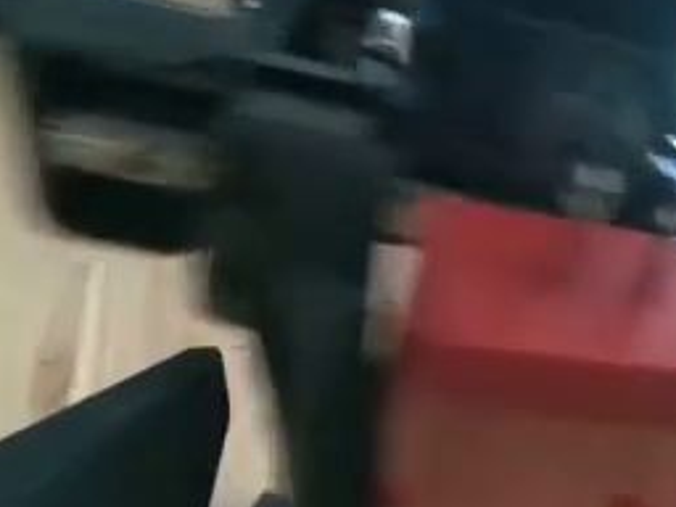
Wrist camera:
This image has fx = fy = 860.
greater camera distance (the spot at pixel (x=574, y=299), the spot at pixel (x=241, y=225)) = The spot at pixel (x=241, y=225).
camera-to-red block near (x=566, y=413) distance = 10.3 centimetres.
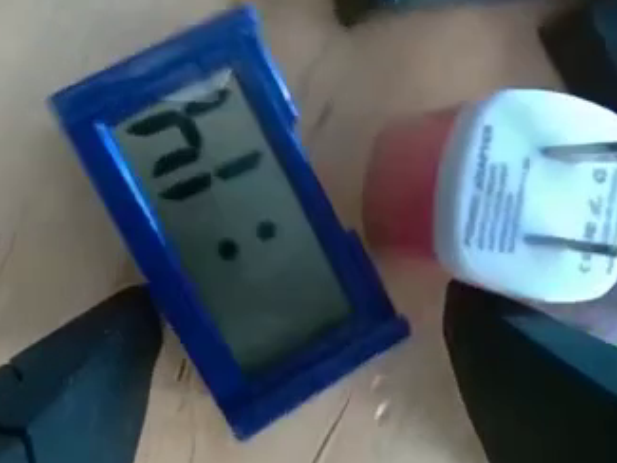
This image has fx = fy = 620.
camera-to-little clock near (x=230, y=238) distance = 9.4 centimetres.
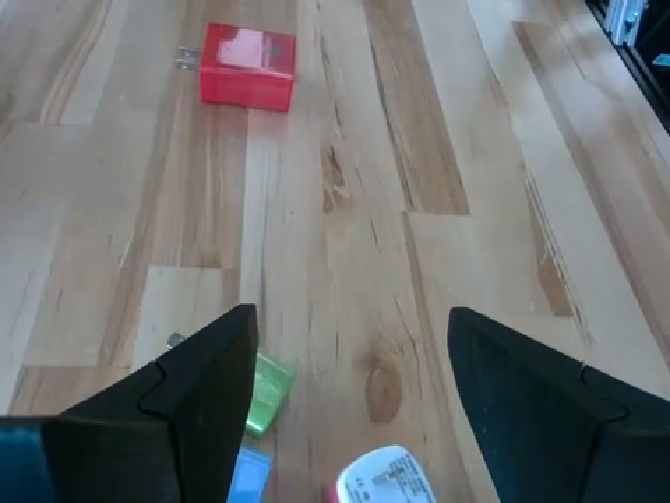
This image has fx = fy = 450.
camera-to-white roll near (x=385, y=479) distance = 15.3 centimetres.
